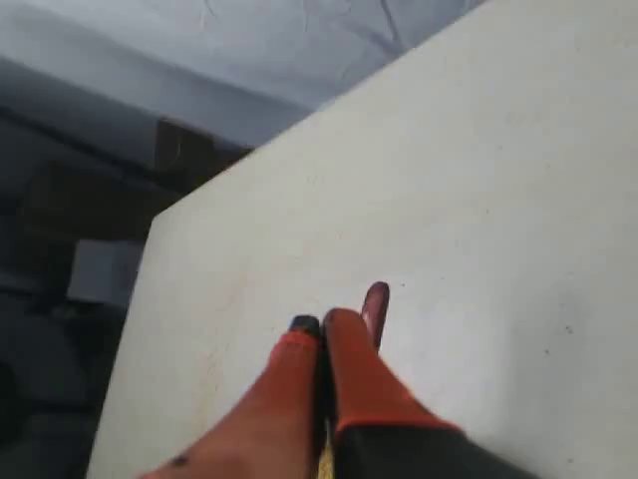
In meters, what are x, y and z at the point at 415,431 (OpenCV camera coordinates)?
(0.014, 0.030, 0.070)

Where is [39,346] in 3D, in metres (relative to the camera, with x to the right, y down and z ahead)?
(-0.885, 0.408, 1.578)

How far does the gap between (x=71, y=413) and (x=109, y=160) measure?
3.358ft

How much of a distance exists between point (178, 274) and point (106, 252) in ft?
3.313

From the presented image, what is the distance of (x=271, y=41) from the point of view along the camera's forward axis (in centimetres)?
64.4

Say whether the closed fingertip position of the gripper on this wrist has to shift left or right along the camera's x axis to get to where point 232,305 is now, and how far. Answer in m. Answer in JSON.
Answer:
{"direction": "left", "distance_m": 0.095}

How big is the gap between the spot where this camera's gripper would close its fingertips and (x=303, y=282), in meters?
0.314

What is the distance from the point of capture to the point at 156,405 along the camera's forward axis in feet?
2.056

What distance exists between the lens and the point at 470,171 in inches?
12.55

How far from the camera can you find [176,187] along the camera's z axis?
1028 millimetres

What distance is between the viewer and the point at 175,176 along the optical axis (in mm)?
980

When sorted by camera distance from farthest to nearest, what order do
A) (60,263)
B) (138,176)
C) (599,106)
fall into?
(60,263) > (138,176) > (599,106)

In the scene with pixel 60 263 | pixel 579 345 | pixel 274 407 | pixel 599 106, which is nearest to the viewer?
pixel 274 407

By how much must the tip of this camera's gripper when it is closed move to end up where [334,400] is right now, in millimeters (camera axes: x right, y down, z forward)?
(2, 1, -26)

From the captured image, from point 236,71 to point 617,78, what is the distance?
0.551 metres

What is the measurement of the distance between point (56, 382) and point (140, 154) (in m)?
0.984

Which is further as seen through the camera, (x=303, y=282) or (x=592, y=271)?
(x=303, y=282)

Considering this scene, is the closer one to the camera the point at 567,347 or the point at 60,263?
the point at 567,347

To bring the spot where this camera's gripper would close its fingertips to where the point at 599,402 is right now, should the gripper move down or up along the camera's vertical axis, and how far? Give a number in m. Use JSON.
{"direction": "down", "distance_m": 0.045}

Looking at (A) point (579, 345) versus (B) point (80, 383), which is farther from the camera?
(B) point (80, 383)

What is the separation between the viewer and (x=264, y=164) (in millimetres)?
597

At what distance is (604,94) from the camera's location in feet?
0.858

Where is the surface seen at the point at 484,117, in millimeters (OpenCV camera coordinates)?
(110, -67, 326)

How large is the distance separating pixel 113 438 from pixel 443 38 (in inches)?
27.52

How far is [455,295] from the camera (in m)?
0.292

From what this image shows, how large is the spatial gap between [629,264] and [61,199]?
1648 millimetres

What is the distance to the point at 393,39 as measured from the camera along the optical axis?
606 millimetres
